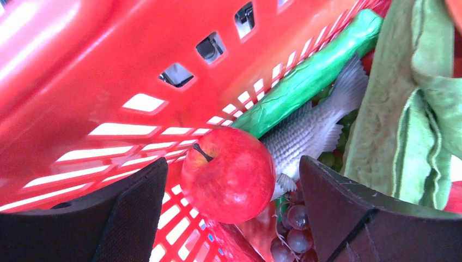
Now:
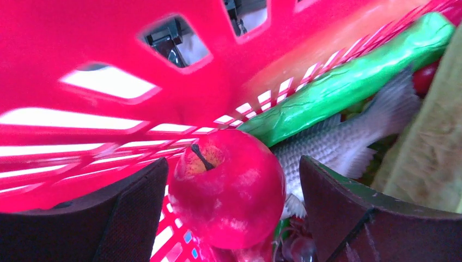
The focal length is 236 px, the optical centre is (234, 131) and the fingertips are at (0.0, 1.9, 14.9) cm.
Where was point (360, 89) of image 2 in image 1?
[322, 78]
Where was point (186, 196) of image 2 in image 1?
[194, 186]
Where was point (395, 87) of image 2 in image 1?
[349, 71]
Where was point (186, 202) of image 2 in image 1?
[194, 192]
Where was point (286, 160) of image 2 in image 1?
[273, 147]
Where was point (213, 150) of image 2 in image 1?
[211, 146]
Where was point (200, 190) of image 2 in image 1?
[204, 180]
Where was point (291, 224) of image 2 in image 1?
[286, 199]
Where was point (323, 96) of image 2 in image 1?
[293, 89]
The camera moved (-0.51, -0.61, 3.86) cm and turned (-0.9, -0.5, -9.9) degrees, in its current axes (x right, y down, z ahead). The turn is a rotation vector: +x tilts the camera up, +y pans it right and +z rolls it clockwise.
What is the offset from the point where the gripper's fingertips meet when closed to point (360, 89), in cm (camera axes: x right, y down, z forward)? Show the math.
Match in image 1: (322, 78)
Lens distortion: small
Corrected for the turn = (322, 78) rotated by (0.9, 0.5, 9.9) degrees = (333, 90)
Parallax in x = 333 - 360 = -27 px
Pixels from centre = 333 - 234 = 99 px
Depth = (focal length × move right - pixels from centre × move ahead) / parallax = (236 × (-0.51) - 99 × 3.86) / (-27) = (-120.36 - 382.14) / (-27) = -502.5 / (-27) = 18.6 cm
Right of the camera = (x - centre x) × depth / focal length = (360 - 234) × 18.6 / 236 = 9.9 cm
Down from the camera = (y - centre y) × depth / focal length = (89 - 131) × 18.6 / 236 = -3.3 cm
Offset = (right, down, depth) - fingertips = (9.9, -3.3, 18.6) - (0.0, 1.9, 14.9) = (9.9, -5.2, 3.7) cm
Between the fingers? no
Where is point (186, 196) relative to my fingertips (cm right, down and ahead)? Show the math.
Match in image 1: (194, 186)
Lens distortion: small
Corrected for the turn = (194, 186) rotated by (0.9, 0.5, 9.9) degrees = (188, 175)
Parallax in y = 175 - 196 = -21 px
Pixels from centre = 175 - 131 = 44 px
Depth = (focal length × move down - pixels from centre × move ahead) / parallax = (236 × (-0.61) - 44 × 3.86) / (-21) = (-143.96 - 169.84) / (-21) = -313.8 / (-21) = 14.9 cm
Right of the camera = (x - centre x) × depth / focal length = (186 - 234) × 14.9 / 236 = -3.0 cm
Down from the camera = (y - centre y) × depth / focal length = (196 - 131) × 14.9 / 236 = 4.1 cm
Offset = (right, down, depth) - fingertips = (-3.0, 4.1, 14.9) - (0.0, 1.9, 14.9) = (-3.0, 2.2, 0.0) cm
Between the fingers? maybe
